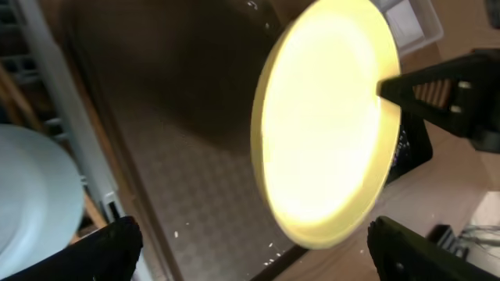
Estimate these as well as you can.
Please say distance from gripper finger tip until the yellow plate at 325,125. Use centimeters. 15.2 cm.
